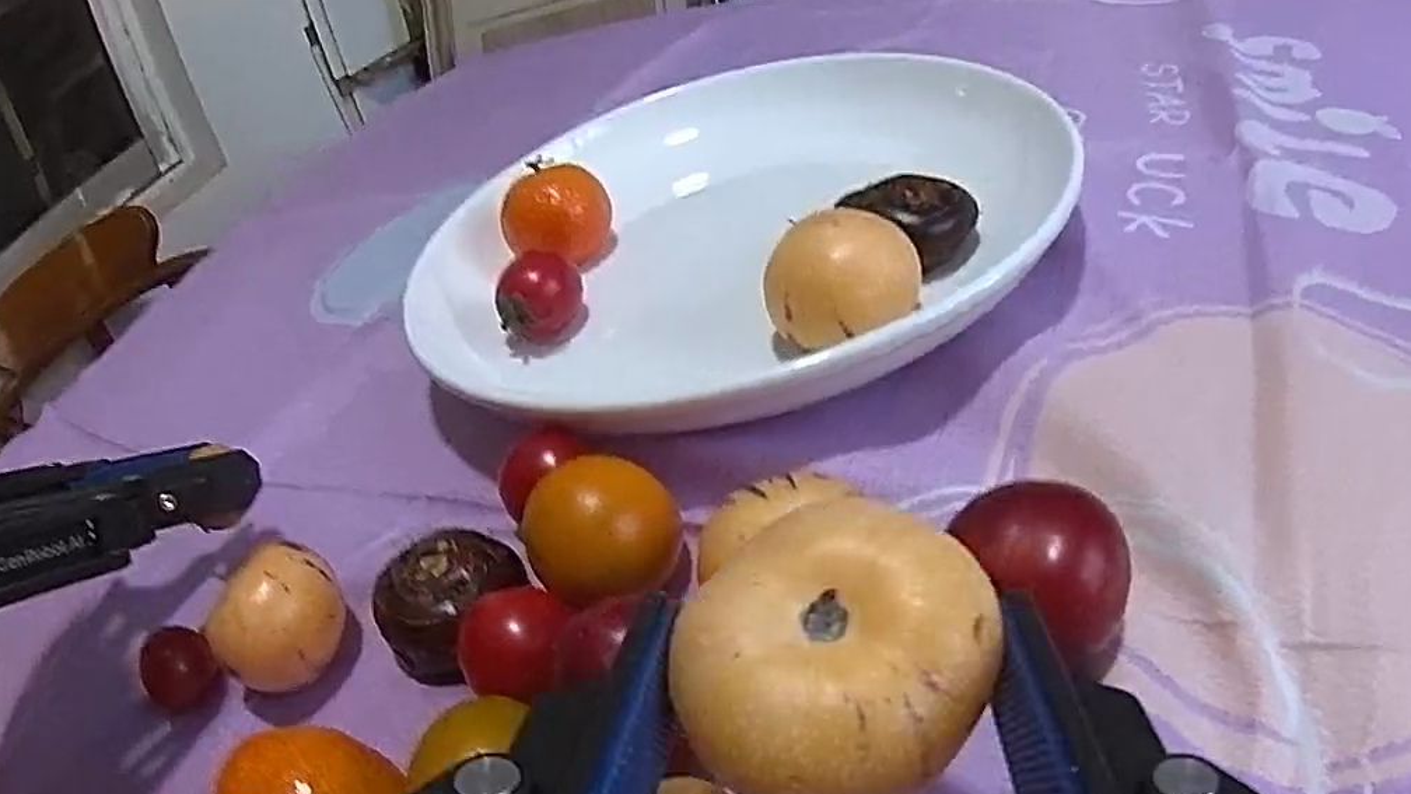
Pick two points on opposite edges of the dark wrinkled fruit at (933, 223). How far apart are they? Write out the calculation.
True size ≈ 3.7 cm
Endpoints: (881, 180), (966, 250)
Size in the image = √((966 - 881)² + (250 - 180)²) = 110 px
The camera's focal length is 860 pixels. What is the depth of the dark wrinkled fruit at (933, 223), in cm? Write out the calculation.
Depth = focal length · true size / size in the image = 860 · 3.7 / 110 = 28.9 cm
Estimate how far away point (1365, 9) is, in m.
0.465
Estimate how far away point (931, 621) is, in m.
0.107
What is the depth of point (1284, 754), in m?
0.144
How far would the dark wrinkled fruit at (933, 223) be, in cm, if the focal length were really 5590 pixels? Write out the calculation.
Depth = focal length · true size / size in the image = 5590 · 3.7 / 110 = 188.0 cm
